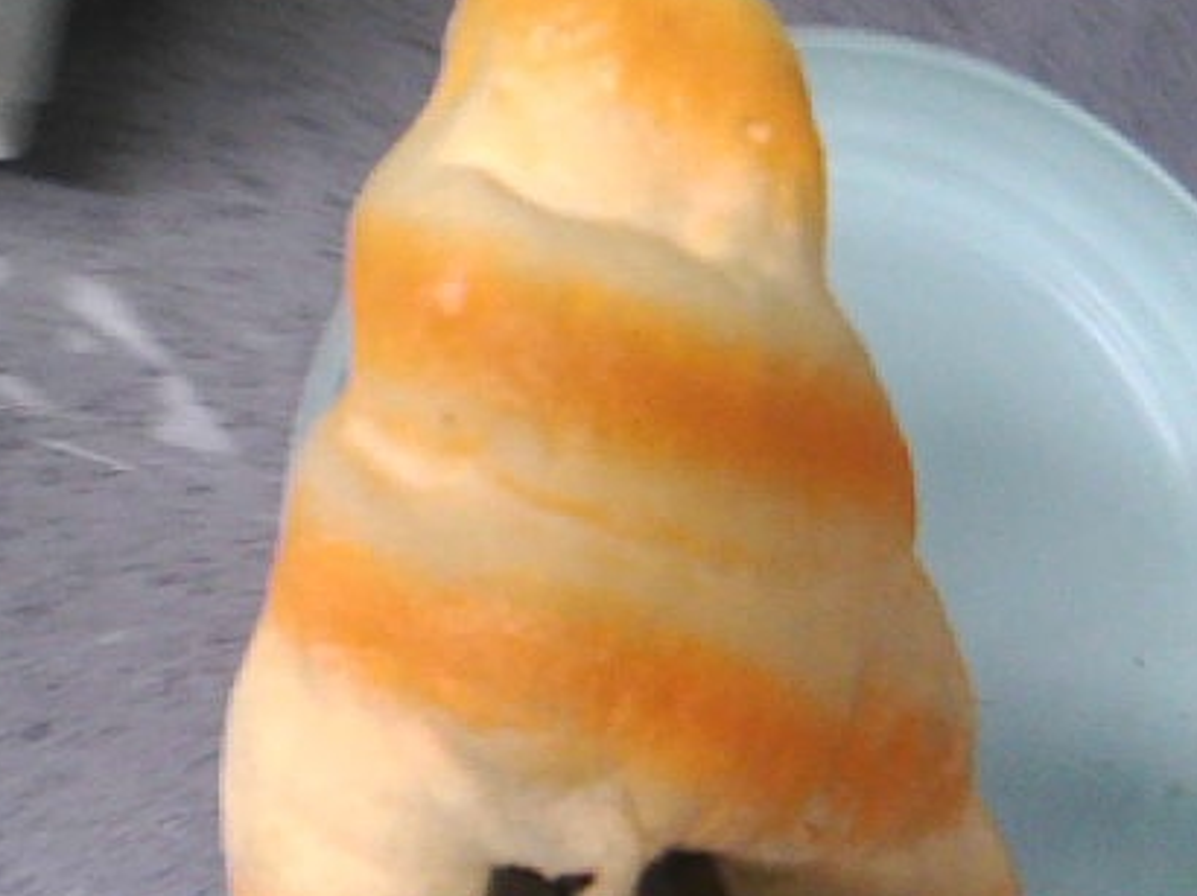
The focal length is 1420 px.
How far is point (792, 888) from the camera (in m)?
0.117
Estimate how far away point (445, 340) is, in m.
0.111
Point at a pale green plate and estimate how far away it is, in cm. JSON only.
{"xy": [1163, 614], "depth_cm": 29.4}
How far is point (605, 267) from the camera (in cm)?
11.1
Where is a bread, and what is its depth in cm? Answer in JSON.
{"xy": [608, 535], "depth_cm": 10.9}
